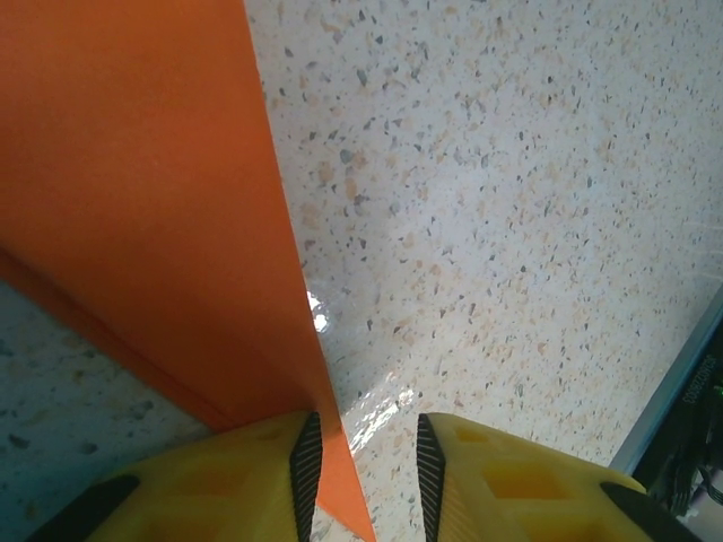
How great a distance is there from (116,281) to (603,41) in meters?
0.161

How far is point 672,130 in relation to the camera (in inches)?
7.76

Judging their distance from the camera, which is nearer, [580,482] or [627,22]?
[580,482]

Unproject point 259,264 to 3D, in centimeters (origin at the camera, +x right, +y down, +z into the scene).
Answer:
(-1.9, -0.1, 8.1)

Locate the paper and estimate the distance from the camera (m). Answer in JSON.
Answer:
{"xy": [147, 203], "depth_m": 0.068}

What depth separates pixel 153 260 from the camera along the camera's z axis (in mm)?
70

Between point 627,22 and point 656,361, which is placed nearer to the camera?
point 627,22

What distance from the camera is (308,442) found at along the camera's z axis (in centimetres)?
8.3

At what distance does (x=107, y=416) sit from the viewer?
69 mm

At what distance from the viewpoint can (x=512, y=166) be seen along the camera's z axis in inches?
4.92

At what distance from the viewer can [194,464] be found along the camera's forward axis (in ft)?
0.221

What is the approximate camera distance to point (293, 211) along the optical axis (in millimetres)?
83

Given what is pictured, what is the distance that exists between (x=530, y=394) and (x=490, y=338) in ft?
0.128

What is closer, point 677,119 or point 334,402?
point 334,402

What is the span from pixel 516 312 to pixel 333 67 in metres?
0.095

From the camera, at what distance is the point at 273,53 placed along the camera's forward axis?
0.247 feet

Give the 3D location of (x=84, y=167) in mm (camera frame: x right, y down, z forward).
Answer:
(-40, -15, 62)

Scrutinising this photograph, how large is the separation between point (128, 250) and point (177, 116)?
22 millimetres
